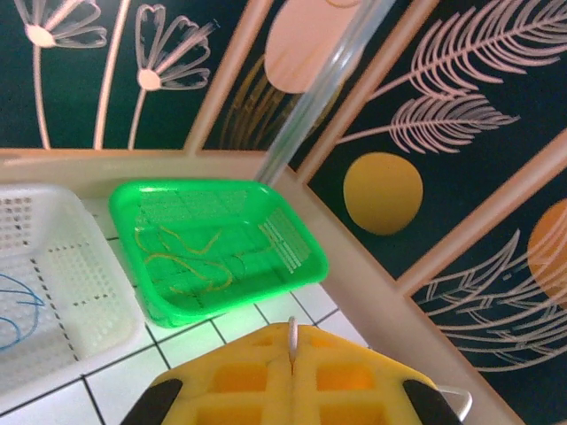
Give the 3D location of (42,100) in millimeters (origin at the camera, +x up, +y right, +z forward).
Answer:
(150, -313, 454)

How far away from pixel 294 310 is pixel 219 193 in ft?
0.909

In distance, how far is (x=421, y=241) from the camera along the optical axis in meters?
0.709

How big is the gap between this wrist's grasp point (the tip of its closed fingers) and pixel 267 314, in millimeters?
578

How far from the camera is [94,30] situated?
0.430m

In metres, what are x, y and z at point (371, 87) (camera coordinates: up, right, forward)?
(0.267, 0.188, 0.731)

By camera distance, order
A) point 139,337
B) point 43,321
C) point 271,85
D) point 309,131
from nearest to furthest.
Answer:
point 139,337 < point 43,321 < point 271,85 < point 309,131

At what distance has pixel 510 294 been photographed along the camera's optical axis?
0.619 m

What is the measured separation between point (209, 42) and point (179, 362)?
1.595 ft

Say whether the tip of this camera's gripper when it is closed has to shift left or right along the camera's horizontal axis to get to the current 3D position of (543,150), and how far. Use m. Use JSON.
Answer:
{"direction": "right", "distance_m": 0.422}

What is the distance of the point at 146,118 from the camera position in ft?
1.892

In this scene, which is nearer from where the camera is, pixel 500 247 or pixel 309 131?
pixel 500 247

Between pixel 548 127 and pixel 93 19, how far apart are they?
2.214 feet

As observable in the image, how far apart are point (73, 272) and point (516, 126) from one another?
71.6 centimetres

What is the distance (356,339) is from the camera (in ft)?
2.379

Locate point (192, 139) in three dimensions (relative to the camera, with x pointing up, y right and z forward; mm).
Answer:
(146, -174, 682)

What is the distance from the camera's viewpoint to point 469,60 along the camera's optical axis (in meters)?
0.609

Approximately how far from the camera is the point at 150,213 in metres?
0.622

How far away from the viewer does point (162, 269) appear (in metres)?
0.595

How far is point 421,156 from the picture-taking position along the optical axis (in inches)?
27.03

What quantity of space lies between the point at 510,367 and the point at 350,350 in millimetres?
730

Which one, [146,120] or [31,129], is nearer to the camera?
[31,129]

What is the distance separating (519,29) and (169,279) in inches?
27.66

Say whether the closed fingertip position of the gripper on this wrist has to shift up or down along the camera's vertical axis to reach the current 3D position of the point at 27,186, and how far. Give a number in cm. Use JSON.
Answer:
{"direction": "up", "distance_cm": 7.1}

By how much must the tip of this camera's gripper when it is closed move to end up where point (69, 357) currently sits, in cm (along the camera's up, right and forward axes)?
(-14.4, -26.7, 34.0)

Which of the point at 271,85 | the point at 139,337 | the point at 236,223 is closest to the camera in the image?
the point at 139,337
